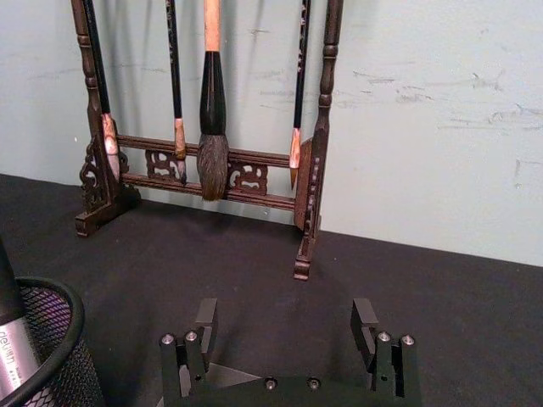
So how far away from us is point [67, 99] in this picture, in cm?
45.1 centimeters
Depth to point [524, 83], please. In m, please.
0.293 meters
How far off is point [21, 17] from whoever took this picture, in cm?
42.1 centimeters
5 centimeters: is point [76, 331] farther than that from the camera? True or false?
true
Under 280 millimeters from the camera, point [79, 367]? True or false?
true
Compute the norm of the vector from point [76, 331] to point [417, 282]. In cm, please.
29.1 centimeters
